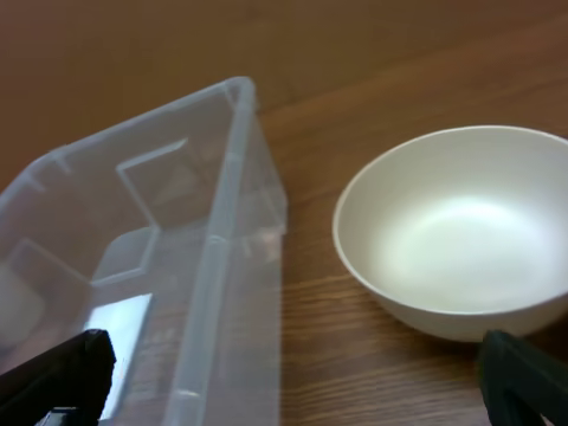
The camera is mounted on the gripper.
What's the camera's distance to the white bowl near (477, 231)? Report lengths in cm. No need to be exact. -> Around 30 cm
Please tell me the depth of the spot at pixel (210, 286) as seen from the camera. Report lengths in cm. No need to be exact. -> Around 18 cm
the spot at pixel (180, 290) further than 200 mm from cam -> Yes
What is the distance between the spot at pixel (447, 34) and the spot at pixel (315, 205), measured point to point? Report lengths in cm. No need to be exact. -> Around 34 cm
